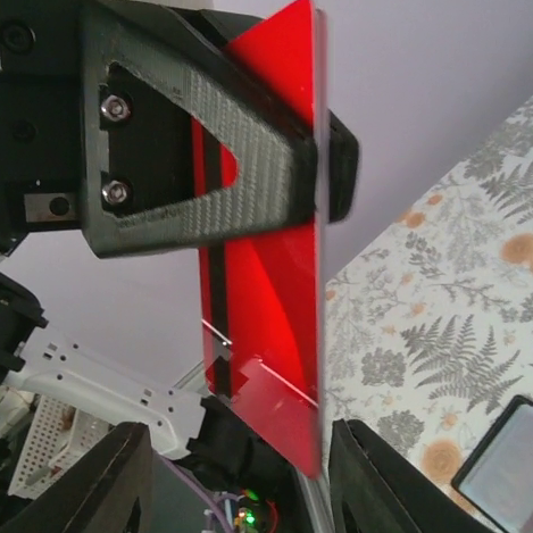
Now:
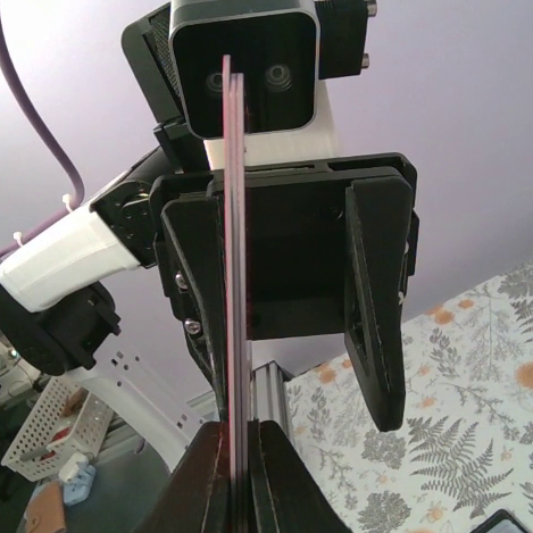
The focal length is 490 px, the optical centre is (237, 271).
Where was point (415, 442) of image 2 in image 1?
[413, 353]
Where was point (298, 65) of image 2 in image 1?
moved
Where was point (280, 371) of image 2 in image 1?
hidden
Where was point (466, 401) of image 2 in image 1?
[456, 297]
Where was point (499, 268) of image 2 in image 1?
[460, 157]
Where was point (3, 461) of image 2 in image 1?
[11, 491]
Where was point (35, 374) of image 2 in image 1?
[30, 397]
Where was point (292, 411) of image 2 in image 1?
hidden
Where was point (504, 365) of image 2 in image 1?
[486, 248]
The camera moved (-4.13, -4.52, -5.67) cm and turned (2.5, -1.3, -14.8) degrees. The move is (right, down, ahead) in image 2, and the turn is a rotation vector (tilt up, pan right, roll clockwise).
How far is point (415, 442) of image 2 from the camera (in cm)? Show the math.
Match in image 1: (413, 353)
Lens distortion: small
Without the rotation = (413, 353) rotated by (-2.5, 1.3, 14.8) degrees = (397, 420)
Shift in y = 420 − 442 = -22 px
Pixels from centre = 420 − 271 = 149 px
Depth = (focal length × move down − pixels from centre × move ahead) / shift = (490 × (-4.52) − 149 × (-5.67)) / (-22) = (-2214.8 − (-844.83)) / (-22) = -1369.97 / (-22) = 62.3 cm
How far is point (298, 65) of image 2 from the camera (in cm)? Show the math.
Match in image 1: it moved, so can't triangulate
Estimated depth ≈ 14.6 cm
